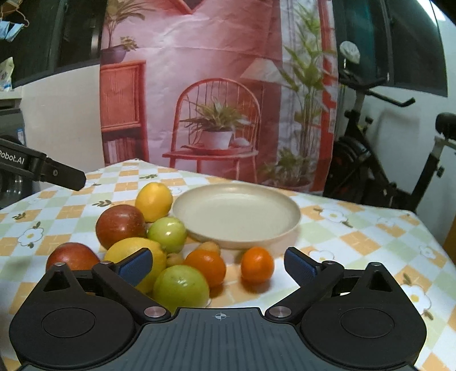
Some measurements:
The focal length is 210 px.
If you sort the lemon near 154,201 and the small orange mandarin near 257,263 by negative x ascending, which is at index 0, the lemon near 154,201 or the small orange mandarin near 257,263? the small orange mandarin
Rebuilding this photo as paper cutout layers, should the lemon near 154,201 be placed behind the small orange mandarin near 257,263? yes
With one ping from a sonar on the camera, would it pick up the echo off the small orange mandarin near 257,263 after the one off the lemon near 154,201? no
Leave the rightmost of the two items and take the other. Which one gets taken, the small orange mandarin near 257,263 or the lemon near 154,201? the lemon
